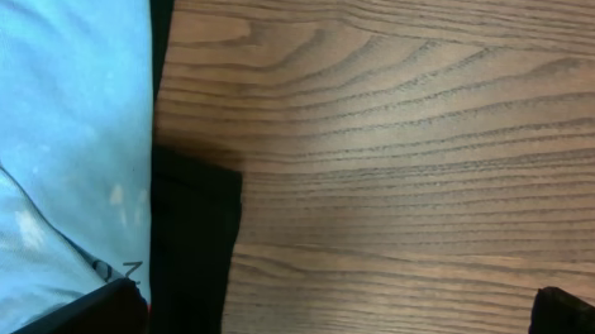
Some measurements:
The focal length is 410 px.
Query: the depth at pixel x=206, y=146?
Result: 23.0 cm
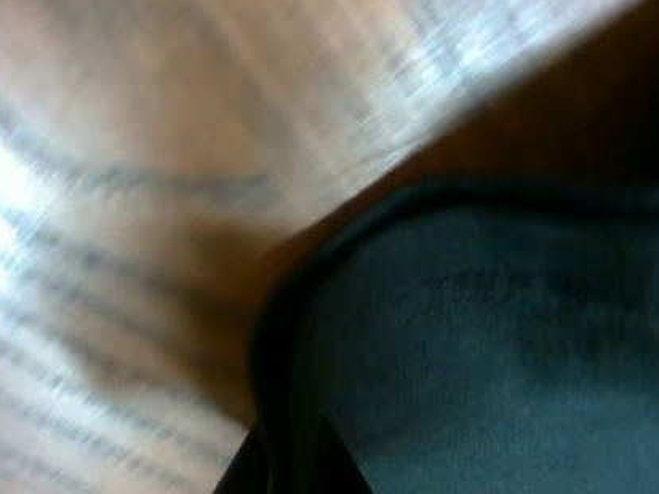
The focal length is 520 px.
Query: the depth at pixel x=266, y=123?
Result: 7.2 cm
